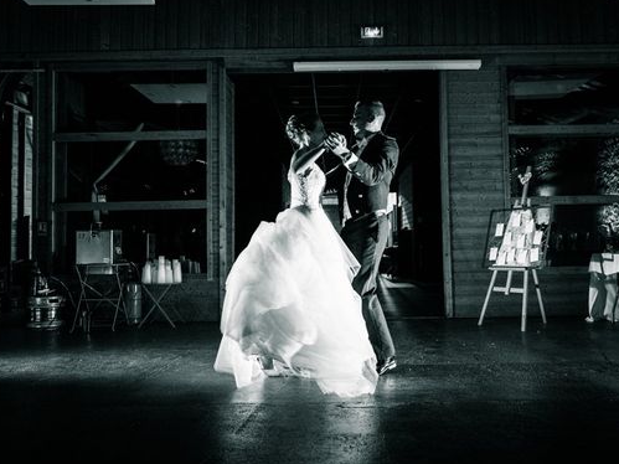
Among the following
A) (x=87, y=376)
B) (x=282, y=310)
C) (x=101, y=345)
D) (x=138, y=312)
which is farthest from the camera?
(x=138, y=312)

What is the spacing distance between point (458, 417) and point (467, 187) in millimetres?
4696

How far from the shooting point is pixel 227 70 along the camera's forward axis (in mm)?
7404

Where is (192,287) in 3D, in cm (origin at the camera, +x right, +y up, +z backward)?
(-145, -69, -715)

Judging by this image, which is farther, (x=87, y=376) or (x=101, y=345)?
(x=101, y=345)

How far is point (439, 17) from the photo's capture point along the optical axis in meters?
7.06

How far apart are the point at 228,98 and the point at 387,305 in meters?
3.82

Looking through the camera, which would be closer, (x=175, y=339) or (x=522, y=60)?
(x=175, y=339)

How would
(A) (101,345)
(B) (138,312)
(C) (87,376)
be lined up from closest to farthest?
1. (C) (87,376)
2. (A) (101,345)
3. (B) (138,312)

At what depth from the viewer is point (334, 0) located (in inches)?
280

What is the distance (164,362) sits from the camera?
4.49 meters

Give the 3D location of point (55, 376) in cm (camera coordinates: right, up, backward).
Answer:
(-176, -100, -404)

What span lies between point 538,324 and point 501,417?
151 inches

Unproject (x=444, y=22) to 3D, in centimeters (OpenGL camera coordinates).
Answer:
(172, 265, -705)

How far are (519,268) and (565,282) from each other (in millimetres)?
1529

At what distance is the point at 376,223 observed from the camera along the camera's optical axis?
375cm

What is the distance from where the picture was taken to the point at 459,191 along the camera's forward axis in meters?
7.06

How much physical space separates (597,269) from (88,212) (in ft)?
21.4

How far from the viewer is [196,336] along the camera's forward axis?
19.4 feet

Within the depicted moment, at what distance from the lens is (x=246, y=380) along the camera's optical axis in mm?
3617

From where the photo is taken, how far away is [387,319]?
6.96 m

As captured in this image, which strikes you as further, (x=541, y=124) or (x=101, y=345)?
(x=541, y=124)

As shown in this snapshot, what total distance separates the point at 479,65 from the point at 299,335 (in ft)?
16.3
